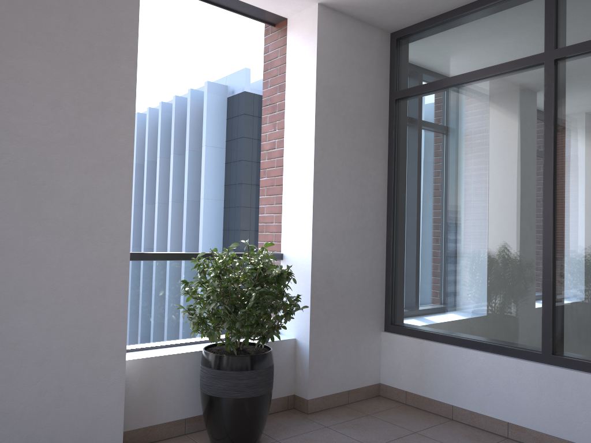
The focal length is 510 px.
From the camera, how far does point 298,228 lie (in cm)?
371

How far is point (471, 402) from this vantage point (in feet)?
11.2

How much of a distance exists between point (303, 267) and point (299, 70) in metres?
1.46

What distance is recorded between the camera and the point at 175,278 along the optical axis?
3305 mm

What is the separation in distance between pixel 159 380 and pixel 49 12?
6.80ft

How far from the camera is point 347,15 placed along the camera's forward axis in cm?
384

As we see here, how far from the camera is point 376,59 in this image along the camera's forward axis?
159 inches

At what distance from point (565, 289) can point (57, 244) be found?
2839mm

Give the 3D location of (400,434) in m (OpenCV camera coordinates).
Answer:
(0.66, 1.34, 3.23)

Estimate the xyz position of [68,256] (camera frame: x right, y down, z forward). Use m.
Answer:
(-1.14, 0.18, 2.57)

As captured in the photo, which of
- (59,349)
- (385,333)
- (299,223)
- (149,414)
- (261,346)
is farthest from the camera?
(385,333)

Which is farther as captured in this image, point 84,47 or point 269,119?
point 269,119

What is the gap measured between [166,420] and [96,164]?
5.11ft

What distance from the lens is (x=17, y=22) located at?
2429mm

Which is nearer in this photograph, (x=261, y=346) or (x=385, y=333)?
(x=261, y=346)

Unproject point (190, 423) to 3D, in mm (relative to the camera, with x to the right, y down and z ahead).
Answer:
(-647, 1238, 3142)

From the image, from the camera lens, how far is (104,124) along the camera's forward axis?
8.80ft

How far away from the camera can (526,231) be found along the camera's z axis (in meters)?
3.23

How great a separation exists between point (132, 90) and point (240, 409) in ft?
6.08

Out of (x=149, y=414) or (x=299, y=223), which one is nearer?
(x=149, y=414)

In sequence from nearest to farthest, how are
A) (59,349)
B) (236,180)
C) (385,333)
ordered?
(59,349), (385,333), (236,180)

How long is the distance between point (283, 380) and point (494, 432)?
4.65 ft

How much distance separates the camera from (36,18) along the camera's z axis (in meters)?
2.48
